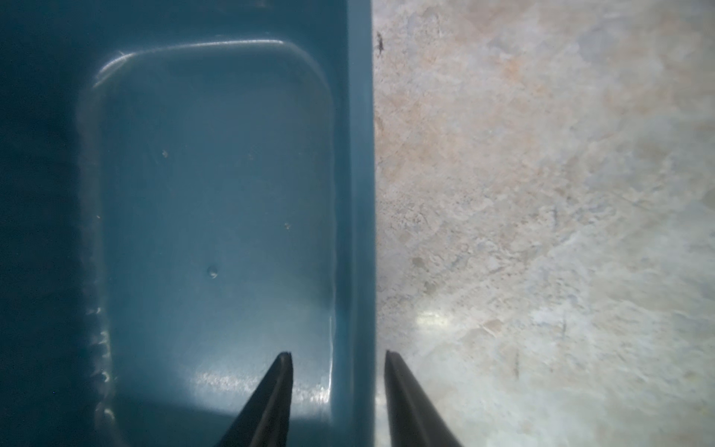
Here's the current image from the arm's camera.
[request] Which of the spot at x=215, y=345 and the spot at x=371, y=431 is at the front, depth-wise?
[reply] spot at x=371, y=431
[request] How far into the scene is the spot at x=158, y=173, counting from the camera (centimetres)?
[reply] 13.3
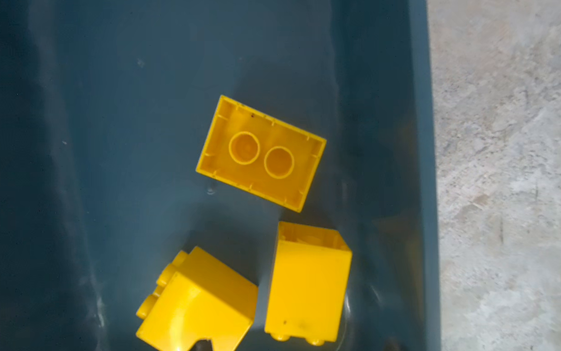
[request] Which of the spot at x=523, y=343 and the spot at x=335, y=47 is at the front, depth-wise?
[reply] spot at x=335, y=47
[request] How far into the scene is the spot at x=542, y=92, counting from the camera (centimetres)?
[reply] 15.4
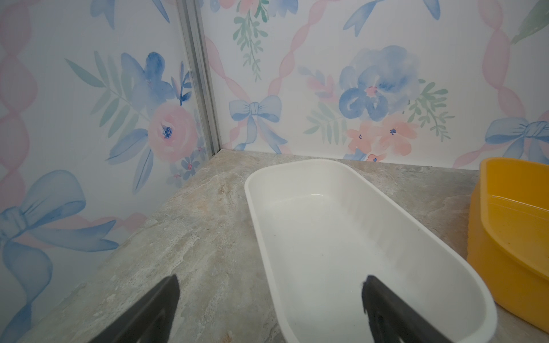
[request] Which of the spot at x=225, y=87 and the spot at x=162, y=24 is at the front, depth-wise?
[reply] spot at x=162, y=24
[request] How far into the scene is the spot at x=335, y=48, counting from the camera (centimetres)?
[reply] 39.6
